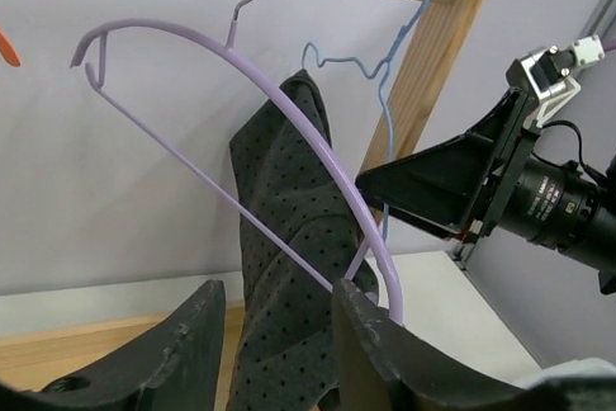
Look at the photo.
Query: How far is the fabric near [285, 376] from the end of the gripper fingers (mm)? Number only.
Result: 290
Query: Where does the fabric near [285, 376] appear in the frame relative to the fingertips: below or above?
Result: below
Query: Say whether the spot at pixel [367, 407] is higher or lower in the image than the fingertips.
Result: lower
